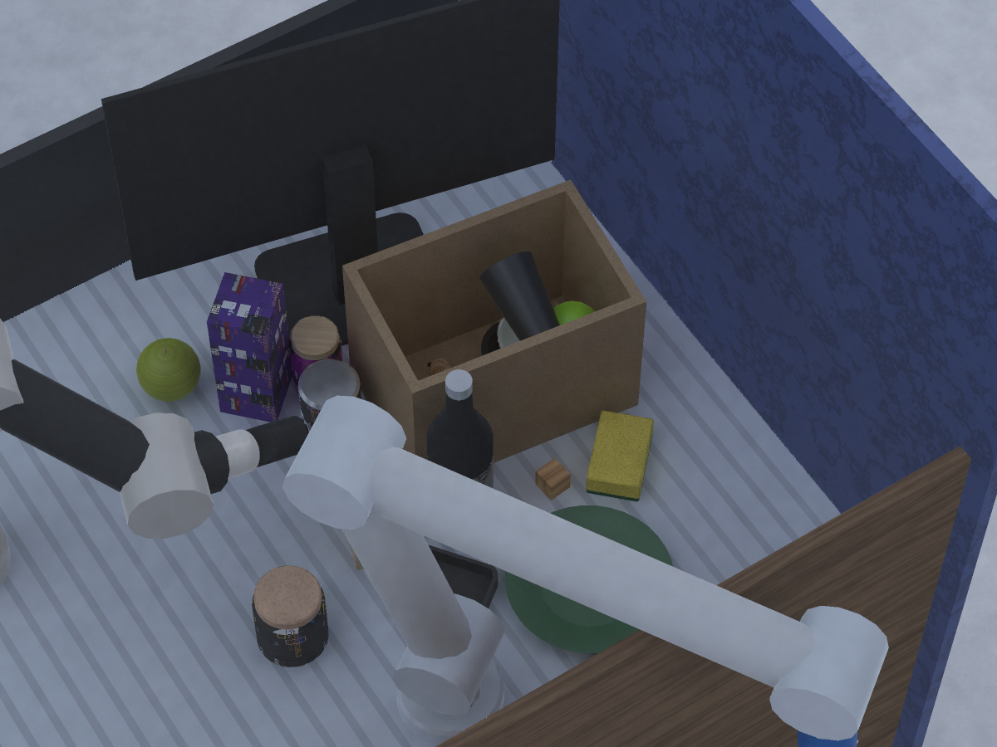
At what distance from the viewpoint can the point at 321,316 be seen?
3304mm

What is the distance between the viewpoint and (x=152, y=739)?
3105mm

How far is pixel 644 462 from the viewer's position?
3.273m

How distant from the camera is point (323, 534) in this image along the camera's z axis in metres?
3.256

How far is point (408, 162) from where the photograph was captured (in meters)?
3.290

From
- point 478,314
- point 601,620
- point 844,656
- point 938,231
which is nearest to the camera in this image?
point 844,656

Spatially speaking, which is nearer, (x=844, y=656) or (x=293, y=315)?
(x=844, y=656)

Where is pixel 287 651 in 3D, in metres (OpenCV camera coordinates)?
(-0.242, 0.319, 3.119)

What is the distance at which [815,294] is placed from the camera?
3.335 meters

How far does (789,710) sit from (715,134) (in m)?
0.885

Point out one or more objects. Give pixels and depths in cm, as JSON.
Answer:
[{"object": "box", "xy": [250, 347], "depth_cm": 321.5}, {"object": "cup", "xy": [520, 295], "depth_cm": 321.8}]

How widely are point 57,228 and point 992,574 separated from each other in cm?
162.2

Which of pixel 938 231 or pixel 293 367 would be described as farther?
pixel 293 367

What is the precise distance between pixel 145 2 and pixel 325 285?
64.22 inches

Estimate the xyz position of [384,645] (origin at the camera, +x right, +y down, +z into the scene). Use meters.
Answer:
(-0.133, 0.317, 3.173)

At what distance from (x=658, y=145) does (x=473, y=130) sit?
0.350 meters

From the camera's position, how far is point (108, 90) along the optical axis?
15.769 ft

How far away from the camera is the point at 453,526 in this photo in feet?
9.021
